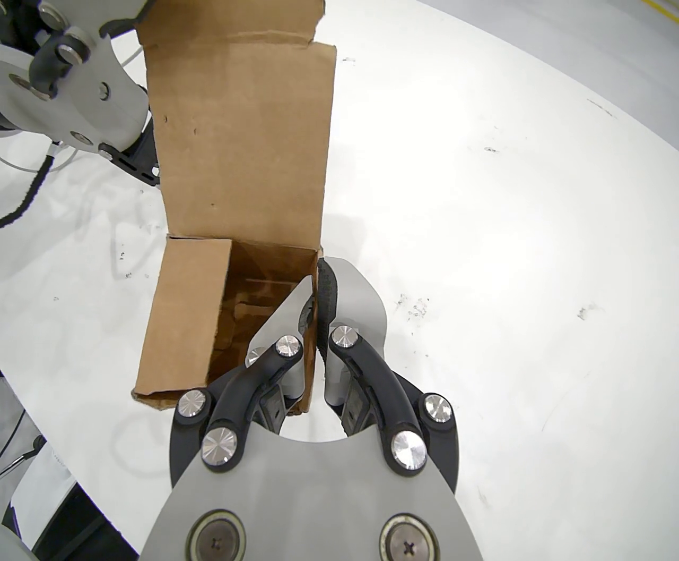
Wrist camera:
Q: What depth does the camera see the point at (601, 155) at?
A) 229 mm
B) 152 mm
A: A) 229 mm
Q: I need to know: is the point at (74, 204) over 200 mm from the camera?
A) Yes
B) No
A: A) Yes
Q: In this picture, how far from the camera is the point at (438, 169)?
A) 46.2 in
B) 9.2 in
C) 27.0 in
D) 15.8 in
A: B) 9.2 in
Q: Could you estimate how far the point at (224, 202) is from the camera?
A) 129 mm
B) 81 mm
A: A) 129 mm
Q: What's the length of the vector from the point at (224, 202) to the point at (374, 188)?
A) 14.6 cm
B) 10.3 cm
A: A) 14.6 cm
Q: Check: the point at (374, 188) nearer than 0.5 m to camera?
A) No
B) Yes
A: B) Yes
